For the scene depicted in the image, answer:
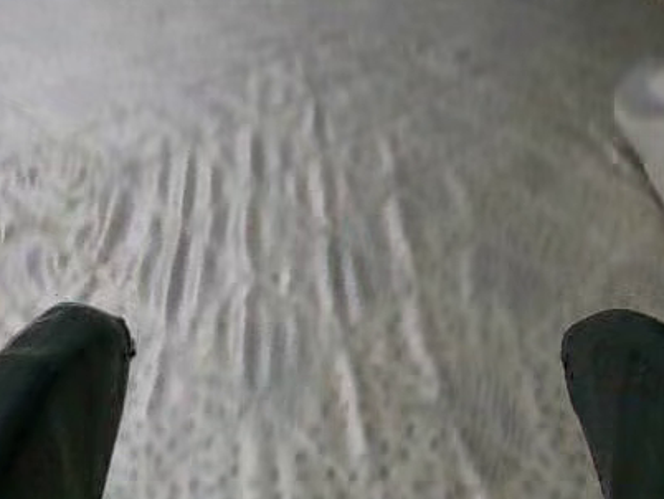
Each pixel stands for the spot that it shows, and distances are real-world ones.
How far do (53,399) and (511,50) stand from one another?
988mm

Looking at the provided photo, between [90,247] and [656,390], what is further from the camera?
[90,247]

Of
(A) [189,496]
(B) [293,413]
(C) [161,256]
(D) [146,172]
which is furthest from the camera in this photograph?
(D) [146,172]

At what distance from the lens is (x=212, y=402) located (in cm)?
47.0

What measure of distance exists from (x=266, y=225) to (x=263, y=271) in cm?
6.4

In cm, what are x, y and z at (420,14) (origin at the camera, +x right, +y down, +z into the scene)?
(13.2, -35.1, 103.9)

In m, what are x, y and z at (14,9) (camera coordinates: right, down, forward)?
(-0.439, -0.332, 0.929)

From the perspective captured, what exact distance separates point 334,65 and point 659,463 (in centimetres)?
84.9

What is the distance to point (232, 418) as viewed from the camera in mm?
461

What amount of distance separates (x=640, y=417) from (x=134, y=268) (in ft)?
1.71

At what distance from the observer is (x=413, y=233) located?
25.14 inches

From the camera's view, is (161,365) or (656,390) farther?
(161,365)

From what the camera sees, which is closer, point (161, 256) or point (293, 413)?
point (293, 413)

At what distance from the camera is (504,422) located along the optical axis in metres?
0.48

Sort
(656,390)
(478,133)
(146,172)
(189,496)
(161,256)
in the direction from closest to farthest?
(656,390), (189,496), (161,256), (146,172), (478,133)

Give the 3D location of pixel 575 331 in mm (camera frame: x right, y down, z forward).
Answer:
(38, 13, 106)

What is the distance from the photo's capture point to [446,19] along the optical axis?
1031mm

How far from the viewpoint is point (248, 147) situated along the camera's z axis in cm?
72.1

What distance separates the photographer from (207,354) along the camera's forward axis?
19.77 inches

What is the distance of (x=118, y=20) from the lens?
93.0 cm

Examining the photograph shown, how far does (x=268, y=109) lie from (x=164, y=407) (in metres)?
0.42

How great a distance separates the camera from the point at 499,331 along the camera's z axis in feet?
1.82

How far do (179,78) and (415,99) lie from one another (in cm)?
28.8
